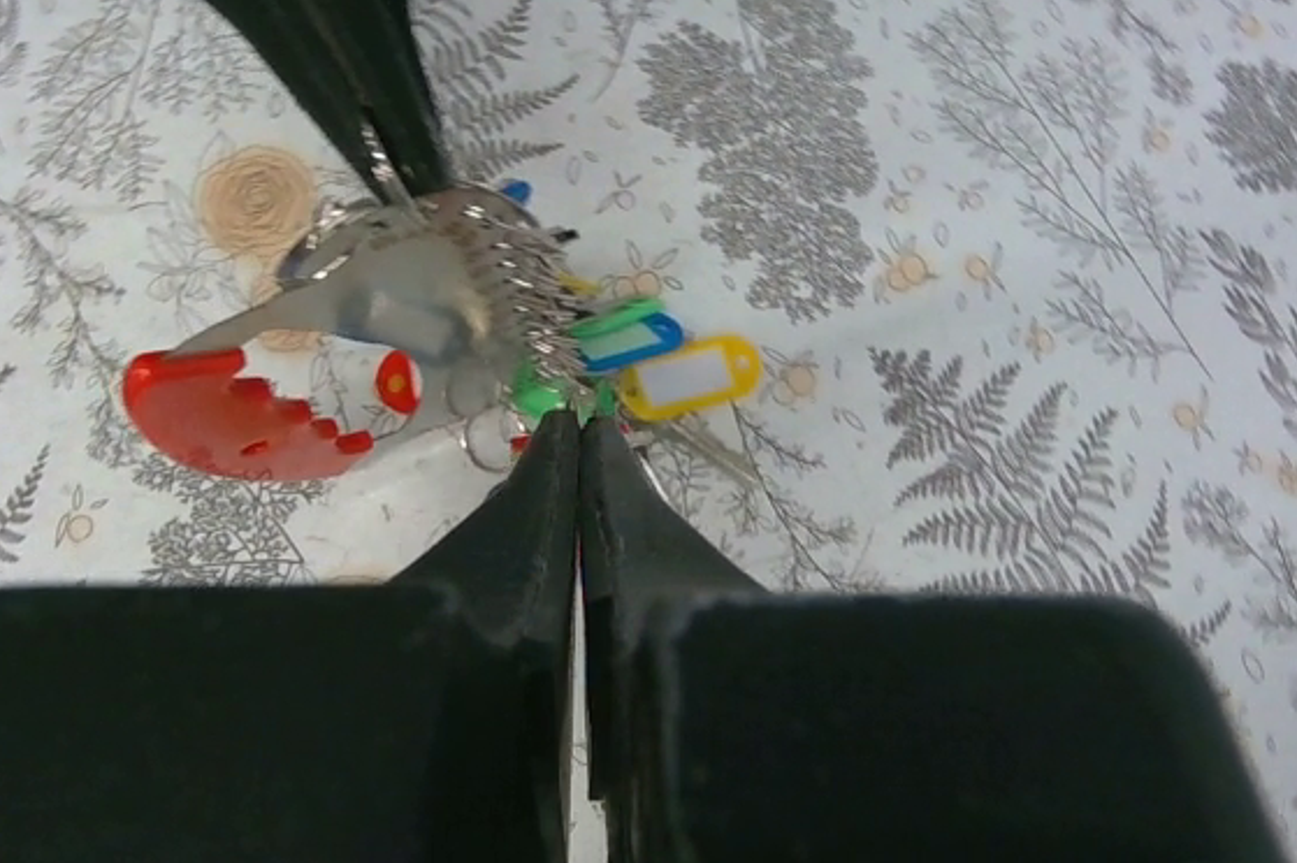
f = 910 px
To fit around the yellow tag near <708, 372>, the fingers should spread 0.021 m.
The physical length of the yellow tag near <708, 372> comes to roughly 0.050 m.
